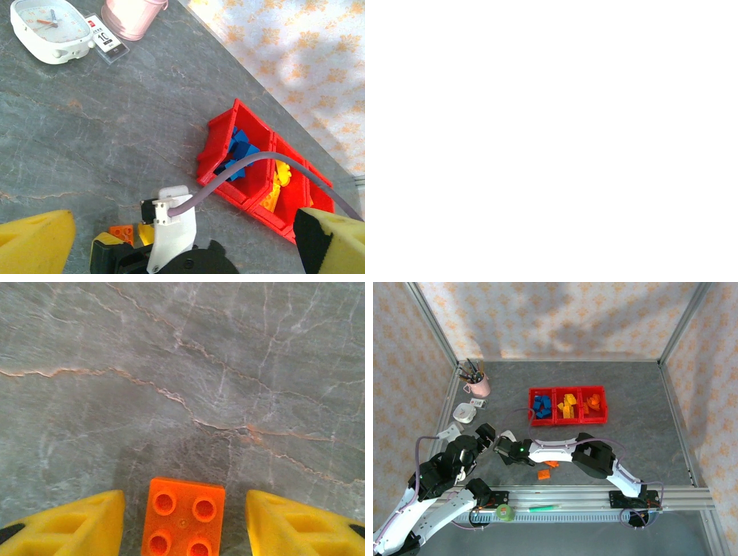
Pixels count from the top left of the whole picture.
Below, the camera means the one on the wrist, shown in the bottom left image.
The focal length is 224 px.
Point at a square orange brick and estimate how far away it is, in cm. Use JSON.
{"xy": [184, 517], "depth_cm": 8.9}
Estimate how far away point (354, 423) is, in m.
0.099
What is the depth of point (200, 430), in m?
0.105
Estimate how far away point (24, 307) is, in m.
0.123
